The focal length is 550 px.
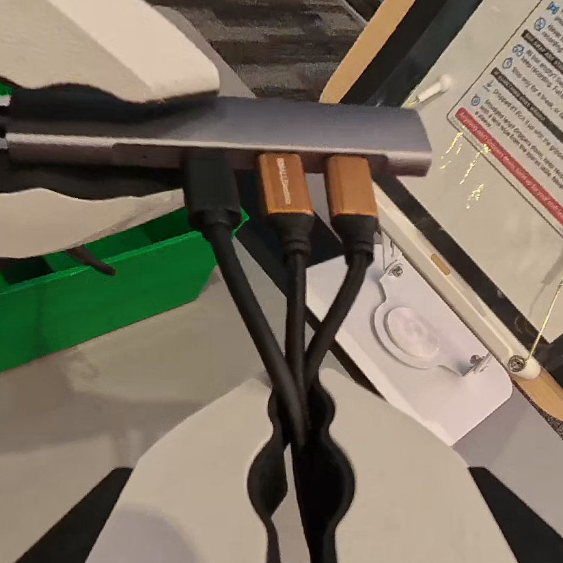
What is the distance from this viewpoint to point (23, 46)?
0.130m

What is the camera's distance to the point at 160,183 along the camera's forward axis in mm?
156

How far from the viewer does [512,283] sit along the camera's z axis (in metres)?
0.393

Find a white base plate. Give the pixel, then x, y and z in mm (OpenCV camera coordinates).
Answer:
(426, 354), at (149, 82, 544)

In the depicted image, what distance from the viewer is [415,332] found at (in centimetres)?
55.8

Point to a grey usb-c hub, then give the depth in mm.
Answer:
(313, 130), 153 mm

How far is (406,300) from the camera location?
59.4 cm

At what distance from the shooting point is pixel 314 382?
11.9 cm

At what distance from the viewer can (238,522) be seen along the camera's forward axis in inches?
3.08
